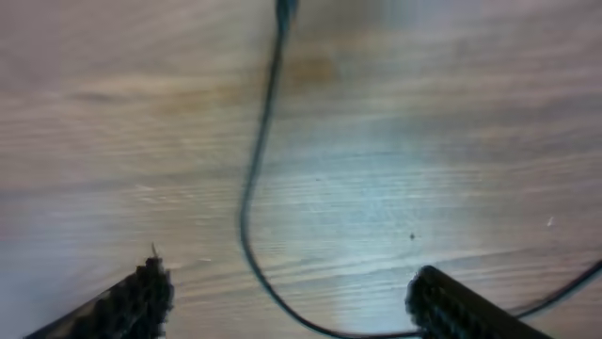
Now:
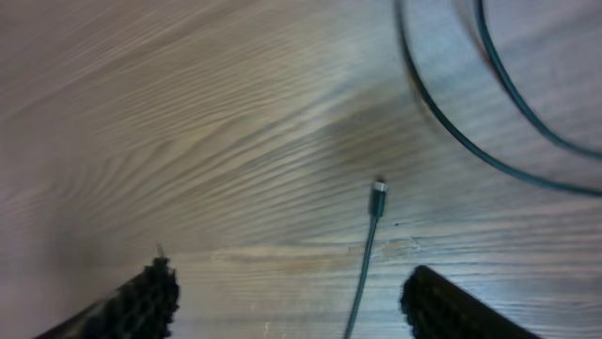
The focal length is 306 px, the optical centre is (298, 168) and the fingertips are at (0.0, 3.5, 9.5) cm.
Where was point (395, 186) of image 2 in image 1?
out of view
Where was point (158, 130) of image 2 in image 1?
out of view
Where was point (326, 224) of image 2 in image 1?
[215, 38]
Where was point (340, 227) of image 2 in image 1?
[234, 42]
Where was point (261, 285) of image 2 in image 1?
[128, 136]
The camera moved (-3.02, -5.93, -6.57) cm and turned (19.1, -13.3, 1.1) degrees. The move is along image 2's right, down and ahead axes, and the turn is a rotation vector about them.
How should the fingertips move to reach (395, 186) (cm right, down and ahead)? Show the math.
Same point in image 1: out of view, so can't triangulate
Depth by eye ≈ 23.9 cm
Right of the camera = (x - centre x) * depth / focal length = (395 - 298) * 23.9 / 306 = 7.6 cm
Down from the camera = (y - centre y) * depth / focal length = (186 - 168) * 23.9 / 306 = 1.4 cm
From the fingertips = (right, down, depth) - fingertips = (7.6, 1.4, 23.9) - (0.0, 3.5, 9.5) = (7.6, -2.1, 14.4) cm
Would the fingertips close on that exact spot? no
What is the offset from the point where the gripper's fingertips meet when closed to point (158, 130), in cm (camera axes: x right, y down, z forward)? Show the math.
Same point in image 1: out of view, so can't triangulate
Depth by eye ≈ 30.3 cm
Right of the camera = (x - centre x) * depth / focal length = (158 - 298) * 30.3 / 306 = -13.9 cm
Down from the camera = (y - centre y) * depth / focal length = (130 - 168) * 30.3 / 306 = -3.8 cm
From the fingertips = (right, down, depth) - fingertips = (-13.9, -3.8, 30.3) - (0.0, 3.5, 9.5) = (-13.9, -7.3, 20.8) cm
Would the fingertips close on that exact spot? no
